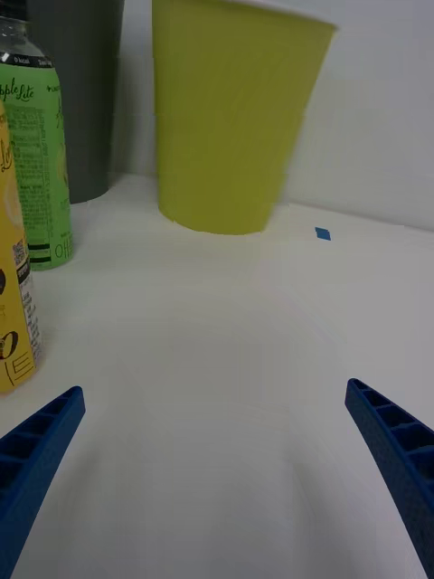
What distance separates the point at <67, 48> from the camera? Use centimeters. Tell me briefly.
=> Roughly 35.6cm.
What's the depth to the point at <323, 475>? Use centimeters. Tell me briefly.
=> Estimated at 20.0cm.
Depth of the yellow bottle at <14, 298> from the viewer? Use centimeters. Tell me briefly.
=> I'd estimate 18.7cm.
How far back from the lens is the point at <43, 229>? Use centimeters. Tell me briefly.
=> 30.3cm, roughly.
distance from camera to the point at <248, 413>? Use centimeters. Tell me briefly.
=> 22.8cm or so.
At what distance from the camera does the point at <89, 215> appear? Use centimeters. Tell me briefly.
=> It's about 43.5cm away.
